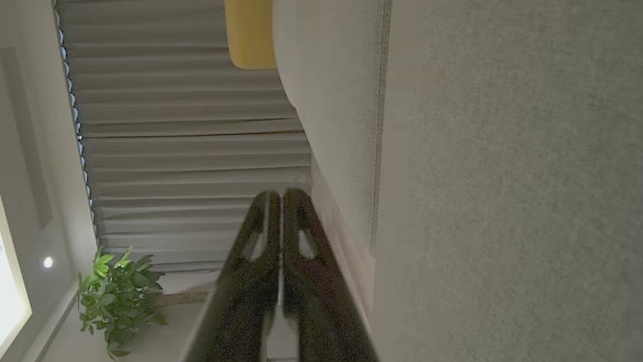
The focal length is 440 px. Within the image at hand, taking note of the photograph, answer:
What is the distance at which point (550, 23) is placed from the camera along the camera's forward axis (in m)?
0.17

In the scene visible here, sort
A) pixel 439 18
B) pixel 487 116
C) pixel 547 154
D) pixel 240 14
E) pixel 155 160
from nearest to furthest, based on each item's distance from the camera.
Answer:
pixel 547 154 < pixel 487 116 < pixel 439 18 < pixel 240 14 < pixel 155 160

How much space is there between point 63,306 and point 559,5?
4389 millimetres

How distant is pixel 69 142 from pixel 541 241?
410.1cm

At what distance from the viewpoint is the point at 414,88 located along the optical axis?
0.31m

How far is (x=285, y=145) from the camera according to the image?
392.9 cm

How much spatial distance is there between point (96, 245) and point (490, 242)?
439.8 centimetres

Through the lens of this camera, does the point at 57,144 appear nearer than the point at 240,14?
No

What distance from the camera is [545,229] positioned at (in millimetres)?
179

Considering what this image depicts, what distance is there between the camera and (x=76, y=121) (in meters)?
3.59

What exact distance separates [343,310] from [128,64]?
3.90m

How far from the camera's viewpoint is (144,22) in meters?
3.40

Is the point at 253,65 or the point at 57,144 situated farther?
the point at 57,144

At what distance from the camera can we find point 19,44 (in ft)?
10.48

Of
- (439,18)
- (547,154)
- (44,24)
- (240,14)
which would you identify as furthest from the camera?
(44,24)

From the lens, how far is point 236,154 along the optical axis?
3.90m

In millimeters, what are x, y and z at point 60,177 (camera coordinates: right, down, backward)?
(-2301, -30, -3691)

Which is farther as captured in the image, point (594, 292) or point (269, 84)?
point (269, 84)

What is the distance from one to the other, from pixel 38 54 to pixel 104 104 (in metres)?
0.63

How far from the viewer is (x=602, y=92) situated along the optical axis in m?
0.15

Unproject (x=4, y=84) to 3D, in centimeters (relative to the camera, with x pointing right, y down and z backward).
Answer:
(-231.9, -70.5, -299.3)

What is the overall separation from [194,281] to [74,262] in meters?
1.16

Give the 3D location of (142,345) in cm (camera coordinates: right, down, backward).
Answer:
(-138.0, 127.0, -331.6)
